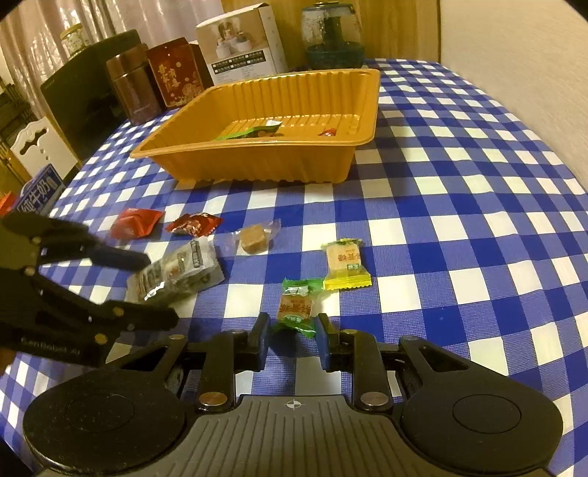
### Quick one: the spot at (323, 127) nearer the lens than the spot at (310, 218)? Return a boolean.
false

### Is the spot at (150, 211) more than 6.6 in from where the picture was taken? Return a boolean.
true

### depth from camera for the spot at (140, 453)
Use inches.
1.4 in

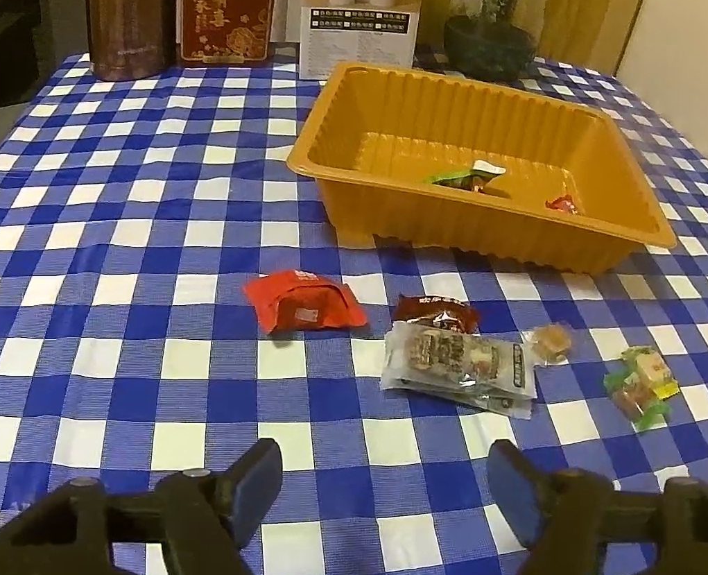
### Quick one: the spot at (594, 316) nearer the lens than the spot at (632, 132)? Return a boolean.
true

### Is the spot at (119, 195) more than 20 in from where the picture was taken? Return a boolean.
false

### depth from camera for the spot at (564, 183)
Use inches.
18.5 in

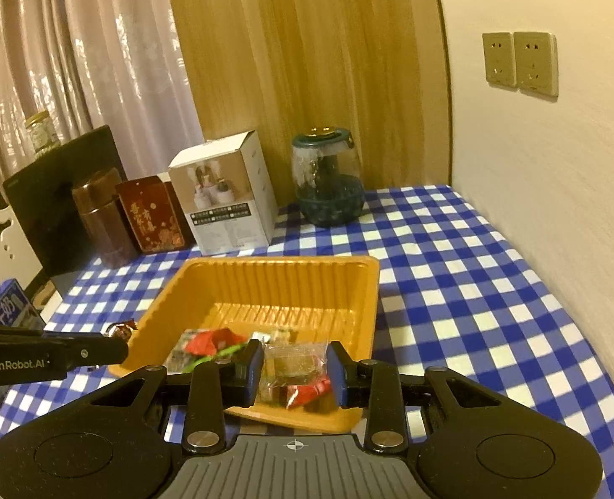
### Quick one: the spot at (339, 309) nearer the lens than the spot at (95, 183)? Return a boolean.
true

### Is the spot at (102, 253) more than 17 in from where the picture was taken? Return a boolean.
true

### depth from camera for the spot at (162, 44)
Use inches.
44.6 in

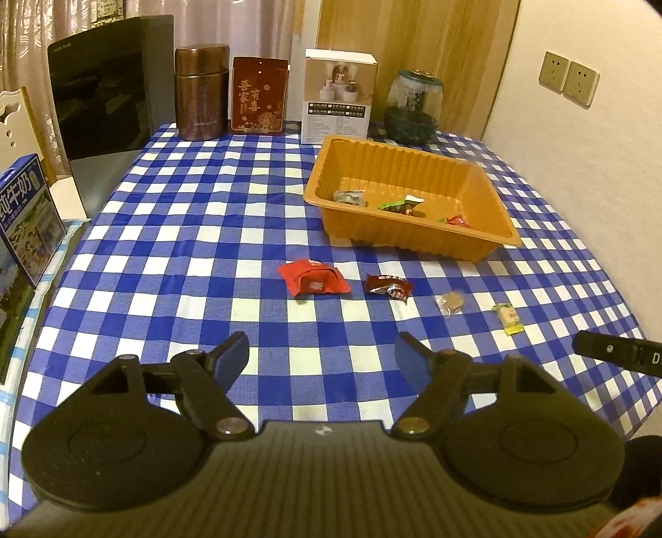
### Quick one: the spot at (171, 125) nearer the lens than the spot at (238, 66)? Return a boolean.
false

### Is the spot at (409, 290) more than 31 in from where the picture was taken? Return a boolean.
false

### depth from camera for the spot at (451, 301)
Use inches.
12.6 in

